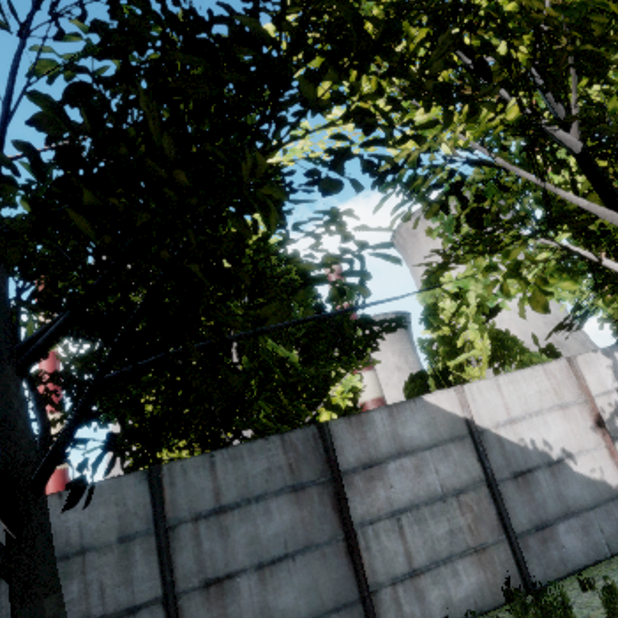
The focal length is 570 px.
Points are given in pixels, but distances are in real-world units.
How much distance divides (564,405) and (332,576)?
579cm

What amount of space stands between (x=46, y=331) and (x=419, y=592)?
8.16 m

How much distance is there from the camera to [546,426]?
37.8 feet

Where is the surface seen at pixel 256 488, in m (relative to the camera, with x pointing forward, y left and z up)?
(10.07, 0.79, -2.92)

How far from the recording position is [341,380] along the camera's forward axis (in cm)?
1520

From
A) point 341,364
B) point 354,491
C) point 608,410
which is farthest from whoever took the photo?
point 341,364

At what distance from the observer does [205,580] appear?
9.53 m

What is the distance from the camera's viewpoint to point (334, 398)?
14.8 meters

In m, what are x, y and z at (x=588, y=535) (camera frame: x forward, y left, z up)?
(10.84, -5.37, -4.25)

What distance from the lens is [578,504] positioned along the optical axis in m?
11.0

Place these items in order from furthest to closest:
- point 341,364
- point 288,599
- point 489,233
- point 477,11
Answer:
point 341,364, point 288,599, point 489,233, point 477,11

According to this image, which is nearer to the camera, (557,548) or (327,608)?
(327,608)

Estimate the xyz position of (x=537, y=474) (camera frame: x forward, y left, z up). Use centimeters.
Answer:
(1111, -453, -317)

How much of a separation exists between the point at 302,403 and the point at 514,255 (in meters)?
9.63

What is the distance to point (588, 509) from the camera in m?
11.0

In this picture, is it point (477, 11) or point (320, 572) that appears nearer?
point (477, 11)

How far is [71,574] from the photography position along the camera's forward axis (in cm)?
927

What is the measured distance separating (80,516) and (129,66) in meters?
7.33

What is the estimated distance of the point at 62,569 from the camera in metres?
9.28

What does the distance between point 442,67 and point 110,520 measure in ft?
29.5

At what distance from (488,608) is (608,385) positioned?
5232 millimetres

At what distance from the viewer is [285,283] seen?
51.2 feet

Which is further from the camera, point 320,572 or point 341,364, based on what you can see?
point 341,364
